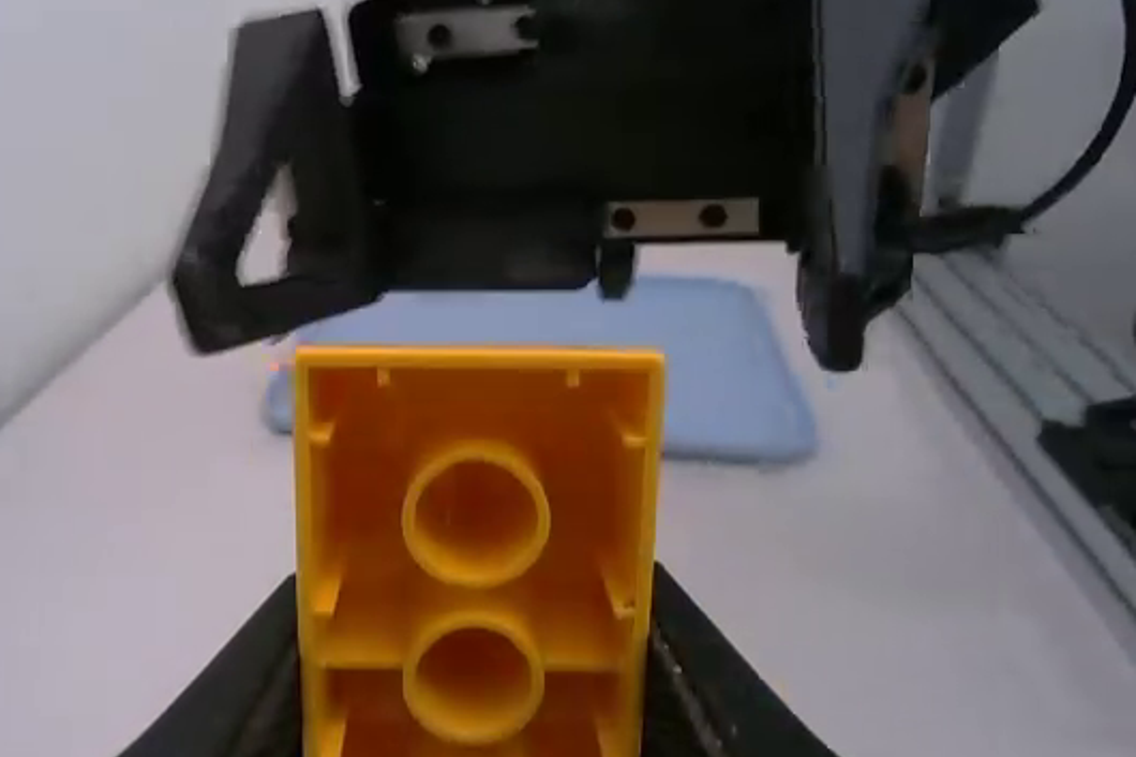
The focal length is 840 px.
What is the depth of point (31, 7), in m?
0.627
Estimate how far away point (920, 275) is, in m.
0.755
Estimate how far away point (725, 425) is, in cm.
57.7
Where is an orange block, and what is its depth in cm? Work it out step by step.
Pixel: (476, 483)
Opposite edges: (299, 582), (650, 582)
Apparent span = 650 - 299 = 351 px
Real span ≈ 3.3 cm
Depth = focal length × real span / apparent span = 840 × 3.3 / 351 = 7.9 cm
